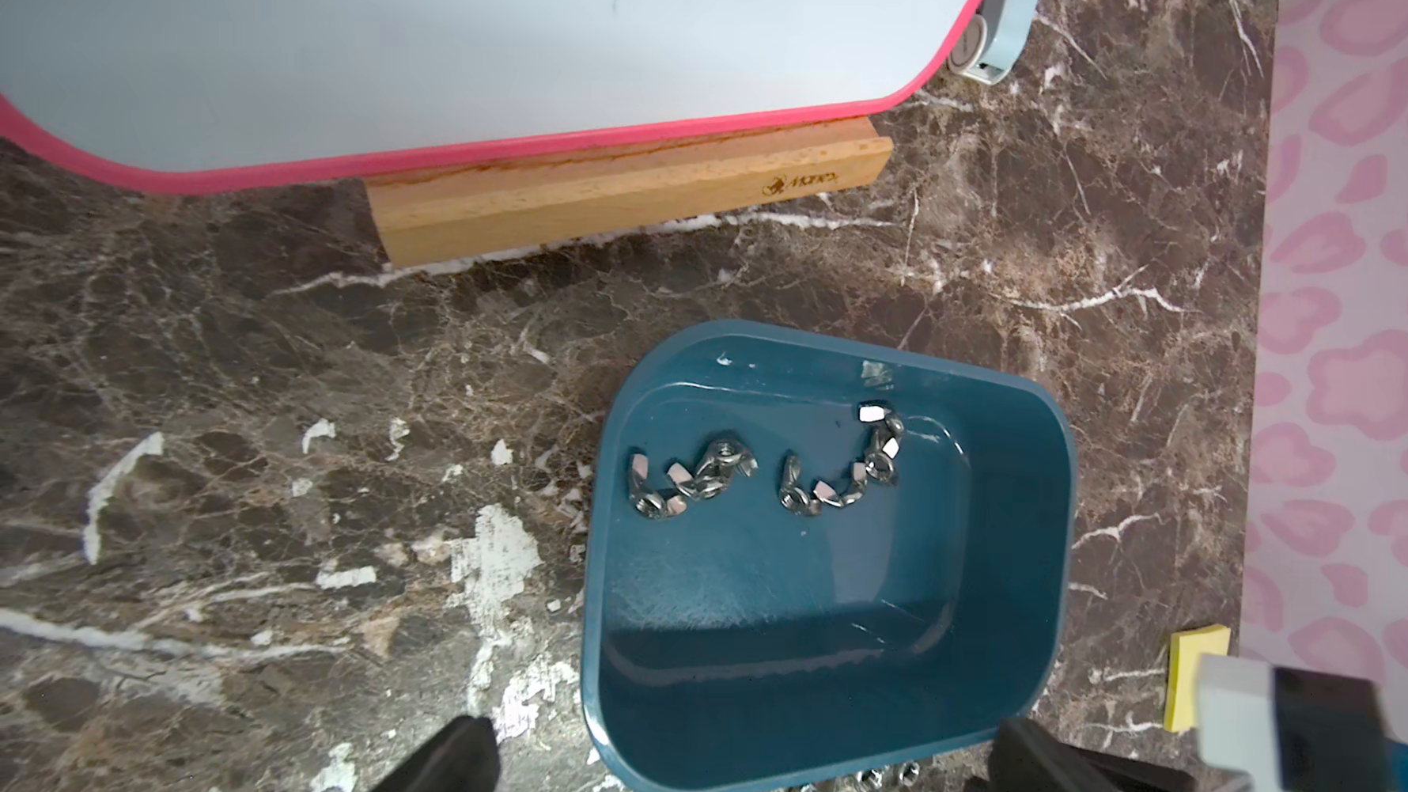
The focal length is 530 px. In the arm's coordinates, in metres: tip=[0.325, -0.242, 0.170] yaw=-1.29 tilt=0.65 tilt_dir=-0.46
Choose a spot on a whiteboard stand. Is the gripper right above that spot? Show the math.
Whiteboard stand: at (624, 196)
Going straight down, the gripper lands at: (581, 565)
Offset right in the image: about 0.002 m
Offset up in the image: about 0.127 m
Image right, in the arm's axes = (cos(yaw), sin(yaw)) = (cos(-1.29), sin(-1.29)) = (0.277, -0.961)
Image up, in the arm's axes = (-sin(yaw), cos(yaw)) = (0.961, 0.277)
Move = offset right * image right + offset up * image up = 0.002 * (0.277, -0.961) + 0.127 * (0.961, 0.277) = (0.123, 0.033) m
New position = tip + move = (0.325, -0.242) + (0.123, 0.033) = (0.448, -0.209) m
Length of the move = sqrt(0.123^2 + 0.033^2) = 0.127 m
Lined up (within 0.02 m)? 0.127 >= 0.02, so no
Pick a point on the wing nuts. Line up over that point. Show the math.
Wing nuts: at (695, 479)
Going straight down, the gripper lands at: (581, 565)
Offset right in the image: about 0.050 m
Offset up in the image: about 0.035 m
Image right, in the arm's axes = (cos(yaw), sin(yaw)) = (cos(-1.29), sin(-1.29)) = (0.277, -0.961)
Image up, in the arm's axes = (-sin(yaw), cos(yaw)) = (0.961, 0.277)
Move = offset right * image right + offset up * image up = 0.050 * (0.277, -0.961) + 0.035 * (0.961, 0.277) = (0.047, -0.038) m
New position = tip + move = (0.325, -0.242) + (0.047, -0.038) = (0.372, -0.280) m
Length of the move = sqrt(0.047^2 + (-0.038)^2) = 0.060 m
Lined up before the move (within 0.02 m)? 0.060 >= 0.02, so no
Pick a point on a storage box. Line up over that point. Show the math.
Storage box: at (823, 629)
Going straight down, the gripper lands at: (581, 565)
Offset right in the image: about 0.126 m
Offset up in the image: about -0.045 m
Image right, in the arm's axes = (cos(yaw), sin(yaw)) = (cos(-1.29), sin(-1.29)) = (0.277, -0.961)
Image up, in the arm's axes = (-sin(yaw), cos(yaw)) = (0.961, 0.277)
Move = offset right * image right + offset up * image up = 0.126 * (0.277, -0.961) + (-0.045) * (0.961, 0.277) = (-0.008, -0.134) m
New position = tip + move = (0.325, -0.242) + (-0.008, -0.134) = (0.317, -0.376) m
Length of the move = sqrt((-0.008)^2 + (-0.134)^2) = 0.134 m
Lined up before the move (within 0.02 m)? 0.134 >= 0.02, so no
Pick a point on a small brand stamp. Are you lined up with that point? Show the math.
Small brand stamp: at (801, 181)
Going straight down, the gripper lands at: (581, 565)
Offset right in the image: about 0.075 m
Offset up in the image: about 0.148 m
Image right, in the arm's axes = (cos(yaw), sin(yaw)) = (cos(-1.29), sin(-1.29)) = (0.277, -0.961)
Image up, in the arm's axes = (-sin(yaw), cos(yaw)) = (0.961, 0.277)
Move = offset right * image right + offset up * image up = 0.075 * (0.277, -0.961) + 0.148 * (0.961, 0.277) = (0.163, -0.031) m
New position = tip + move = (0.325, -0.242) + (0.163, -0.031) = (0.488, -0.273) m
Length of the move = sqrt(0.163^2 + (-0.031)^2) = 0.166 m
Lined up (within 0.02 m)? 0.166 >= 0.02, so no
